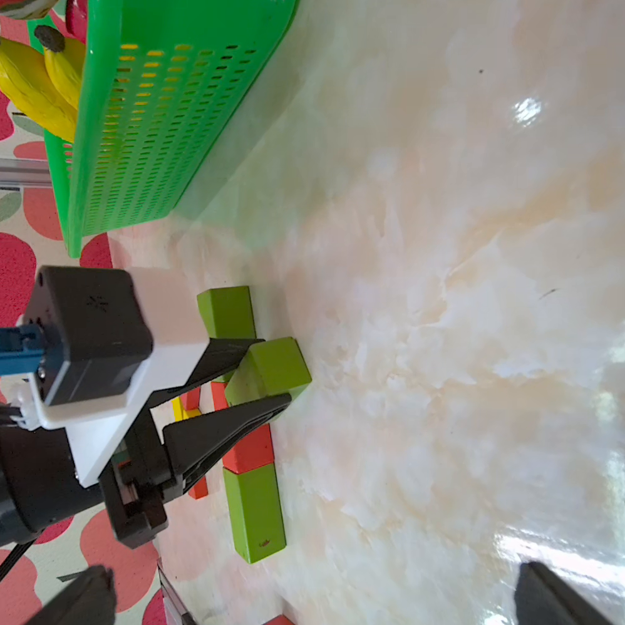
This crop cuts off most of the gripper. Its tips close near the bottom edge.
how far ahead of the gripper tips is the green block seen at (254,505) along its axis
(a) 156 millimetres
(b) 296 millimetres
a
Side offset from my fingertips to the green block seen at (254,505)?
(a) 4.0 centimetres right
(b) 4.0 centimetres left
b
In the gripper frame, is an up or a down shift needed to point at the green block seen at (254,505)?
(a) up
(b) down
b
